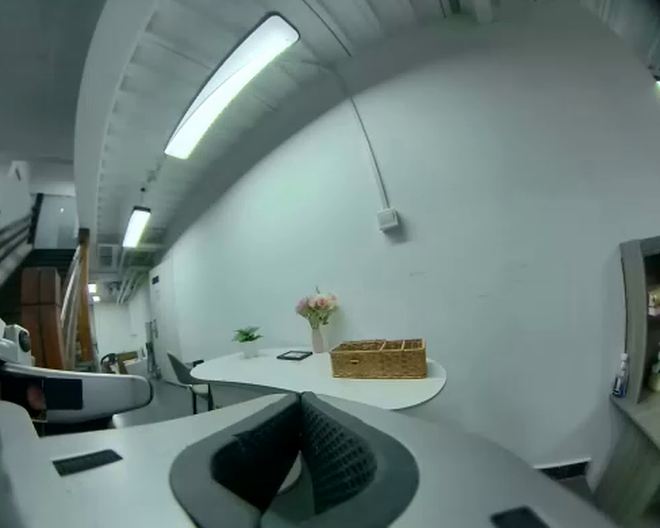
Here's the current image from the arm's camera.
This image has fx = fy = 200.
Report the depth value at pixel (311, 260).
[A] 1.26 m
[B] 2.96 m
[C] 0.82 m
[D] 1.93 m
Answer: A
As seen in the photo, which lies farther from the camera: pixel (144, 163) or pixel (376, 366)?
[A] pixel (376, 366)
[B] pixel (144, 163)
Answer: B
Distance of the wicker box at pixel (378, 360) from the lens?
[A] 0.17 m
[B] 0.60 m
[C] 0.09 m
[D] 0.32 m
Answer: B
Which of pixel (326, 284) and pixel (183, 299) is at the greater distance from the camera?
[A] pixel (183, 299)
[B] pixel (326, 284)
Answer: A
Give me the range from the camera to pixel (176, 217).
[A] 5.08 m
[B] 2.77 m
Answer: B
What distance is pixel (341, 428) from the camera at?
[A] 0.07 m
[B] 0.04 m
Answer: A
